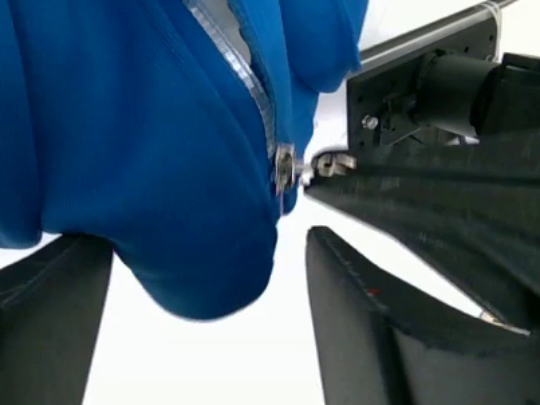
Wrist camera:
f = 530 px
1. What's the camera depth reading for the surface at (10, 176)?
11.6 cm
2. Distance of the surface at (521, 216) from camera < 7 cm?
Nope
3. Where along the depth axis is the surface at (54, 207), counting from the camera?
12.2 cm
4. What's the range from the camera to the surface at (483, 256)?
13.9 cm
